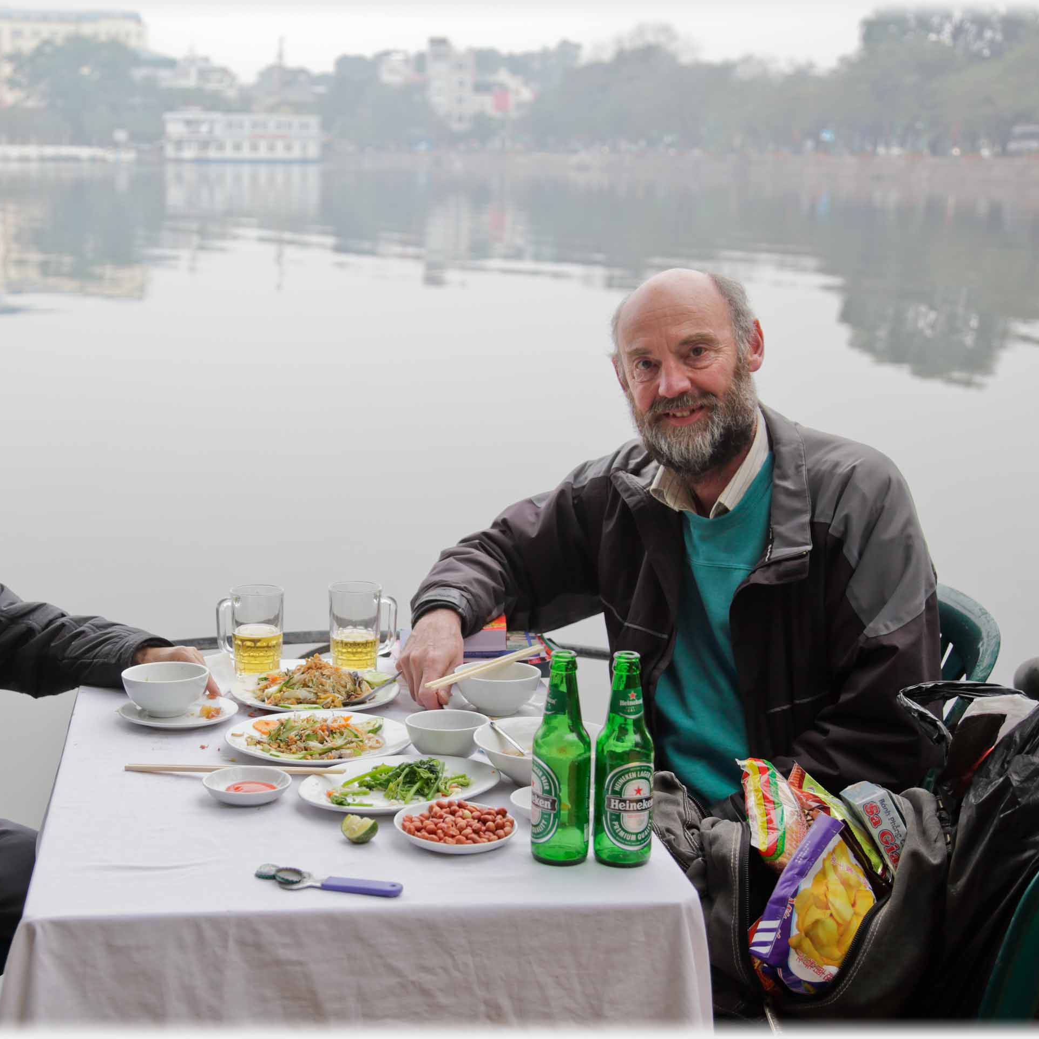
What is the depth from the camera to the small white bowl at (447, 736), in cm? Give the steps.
Opposite edges: (407, 717), (486, 723)
Physical size across the view ≈ 11.3 cm
Size in pixels = √((486 − 407)² + (723 − 717)²) = 79 px
Focal length ≈ 1260 px
Depth = focal length × physical size ÷ size in pixels = 1260 × 11.3 ÷ 79 = 180.2 cm
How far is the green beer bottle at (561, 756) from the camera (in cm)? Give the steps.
Opposite edges: (561, 650), (561, 865)
Physical size across the view ≈ 24.9 cm
Size in pixels = 865 − 650 = 215 px
Depth = focal length × physical size ÷ size in pixels = 1260 × 24.9 ÷ 215 = 145.9 cm
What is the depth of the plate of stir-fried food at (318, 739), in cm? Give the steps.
Opposite edges: (227, 736), (409, 736)
Physical size across the view ≈ 26.7 cm
Size in pixels = 409 − 227 = 182 px
Depth = focal length × physical size ÷ size in pixels = 1260 × 26.7 ÷ 182 = 184.8 cm
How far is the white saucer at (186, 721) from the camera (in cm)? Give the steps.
Opposite edges: (120, 715), (238, 709)
Physical size across the view ≈ 18.5 cm
Size in pixels = √((238 − 120)² + (715 − 709)²) = 118 px
Depth = focal length × physical size ÷ size in pixels = 1260 × 18.5 ÷ 118 = 197.5 cm
